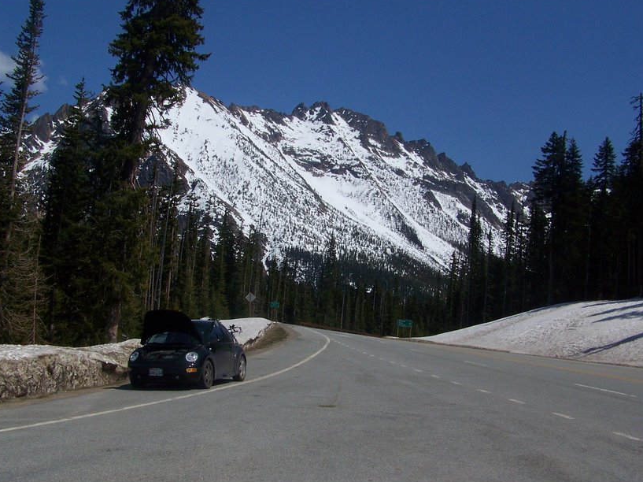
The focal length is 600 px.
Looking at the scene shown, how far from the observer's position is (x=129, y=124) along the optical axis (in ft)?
73.4

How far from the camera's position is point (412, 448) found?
738 cm

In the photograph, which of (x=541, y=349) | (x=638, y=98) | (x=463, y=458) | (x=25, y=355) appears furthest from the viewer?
(x=638, y=98)

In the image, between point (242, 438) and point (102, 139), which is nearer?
point (242, 438)

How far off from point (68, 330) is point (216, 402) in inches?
852

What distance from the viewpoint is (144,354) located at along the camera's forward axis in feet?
43.3

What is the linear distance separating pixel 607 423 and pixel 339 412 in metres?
4.29

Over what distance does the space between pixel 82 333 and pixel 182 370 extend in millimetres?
17728

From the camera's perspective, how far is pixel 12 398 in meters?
11.2

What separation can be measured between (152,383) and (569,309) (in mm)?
42000

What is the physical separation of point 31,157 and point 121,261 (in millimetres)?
18857

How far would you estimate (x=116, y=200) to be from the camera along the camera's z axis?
21.1 m

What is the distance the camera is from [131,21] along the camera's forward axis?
2256cm

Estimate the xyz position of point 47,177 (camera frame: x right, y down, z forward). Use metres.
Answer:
(-17.18, -3.96, 37.37)

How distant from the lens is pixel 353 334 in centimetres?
7441

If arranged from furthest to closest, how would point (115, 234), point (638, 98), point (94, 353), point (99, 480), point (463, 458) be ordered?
point (638, 98), point (115, 234), point (94, 353), point (463, 458), point (99, 480)

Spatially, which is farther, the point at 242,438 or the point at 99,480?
the point at 242,438

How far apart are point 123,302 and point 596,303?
39.3 metres

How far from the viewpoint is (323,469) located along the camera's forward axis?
621cm

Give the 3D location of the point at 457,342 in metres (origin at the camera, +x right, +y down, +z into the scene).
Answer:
(11.39, 8.56, 50.64)

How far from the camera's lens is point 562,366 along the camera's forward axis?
24.4m

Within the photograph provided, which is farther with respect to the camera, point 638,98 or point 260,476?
point 638,98

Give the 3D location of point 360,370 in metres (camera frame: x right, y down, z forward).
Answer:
(1.25, 4.15, 19.24)
